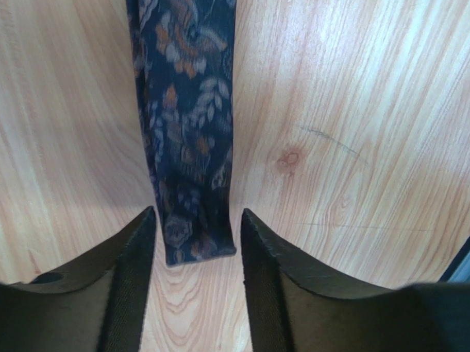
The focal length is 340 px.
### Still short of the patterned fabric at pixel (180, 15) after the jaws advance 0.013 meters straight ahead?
Yes.

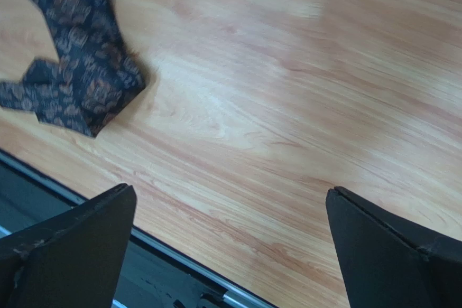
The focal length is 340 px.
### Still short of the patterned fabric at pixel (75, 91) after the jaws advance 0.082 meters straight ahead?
Yes.

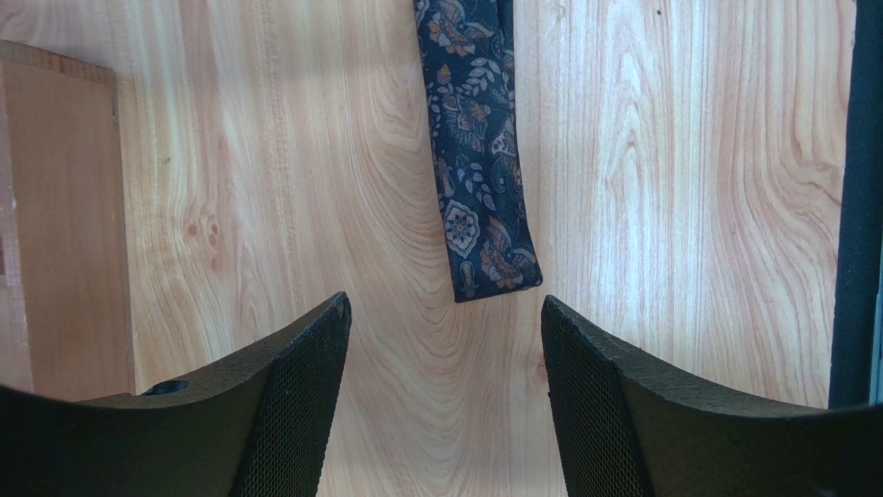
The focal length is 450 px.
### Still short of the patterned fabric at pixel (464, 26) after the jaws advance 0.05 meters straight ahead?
Yes.

